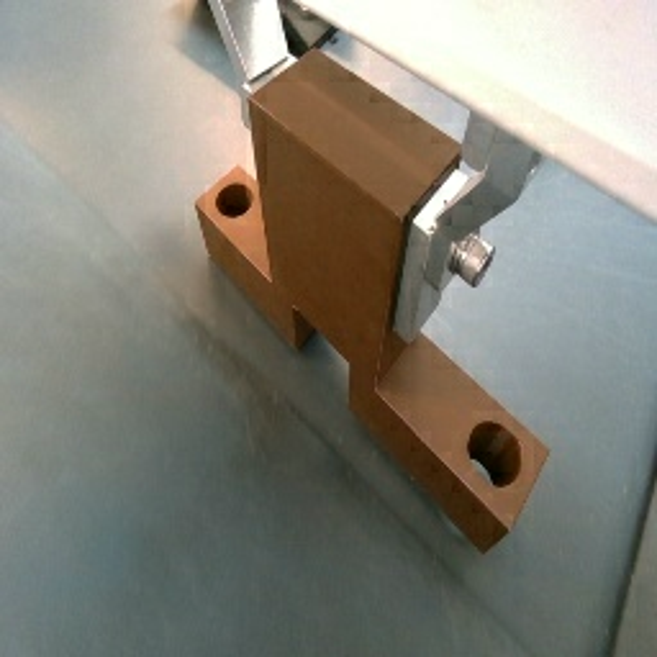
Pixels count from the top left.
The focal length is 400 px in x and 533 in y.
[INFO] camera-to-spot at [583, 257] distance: 23 cm
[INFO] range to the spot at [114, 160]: 26 cm
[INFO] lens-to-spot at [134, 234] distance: 24 cm
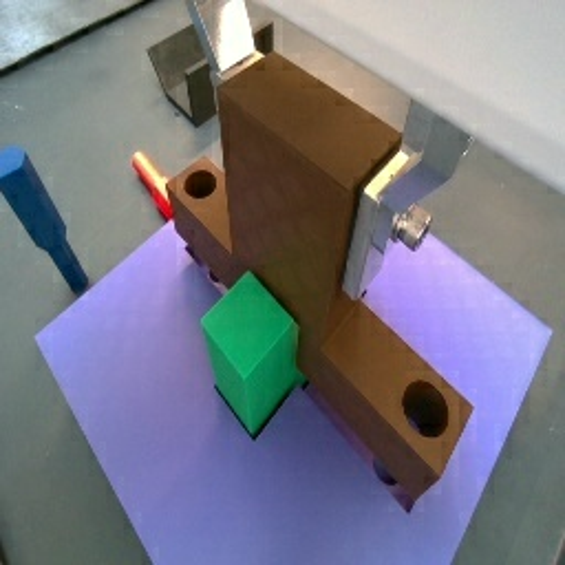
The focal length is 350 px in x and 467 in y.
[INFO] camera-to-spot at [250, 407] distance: 16 cm
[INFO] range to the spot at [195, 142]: 38 cm
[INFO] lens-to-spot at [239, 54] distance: 14 cm
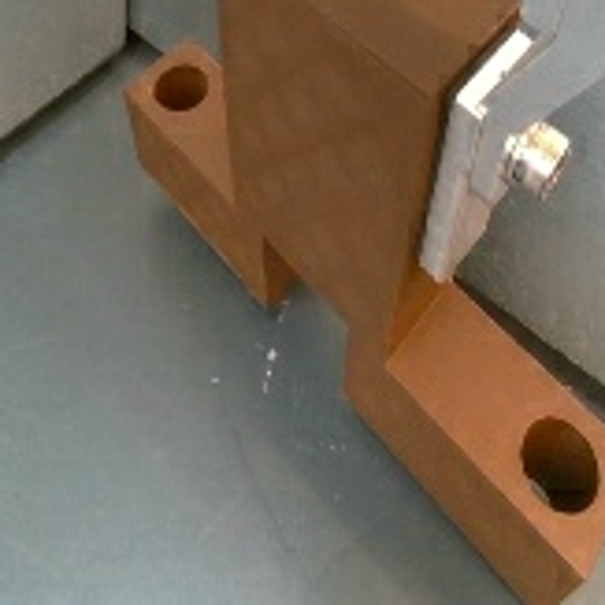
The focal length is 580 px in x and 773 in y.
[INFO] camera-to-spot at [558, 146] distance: 11 cm
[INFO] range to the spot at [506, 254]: 20 cm
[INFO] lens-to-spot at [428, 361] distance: 17 cm
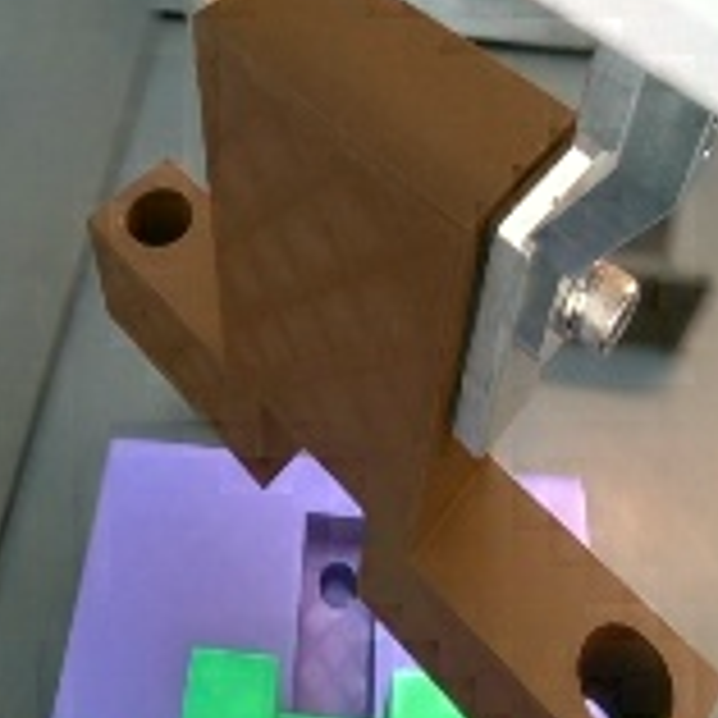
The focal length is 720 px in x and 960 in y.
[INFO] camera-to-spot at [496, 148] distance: 12 cm
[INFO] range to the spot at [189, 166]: 53 cm
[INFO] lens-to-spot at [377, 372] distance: 14 cm
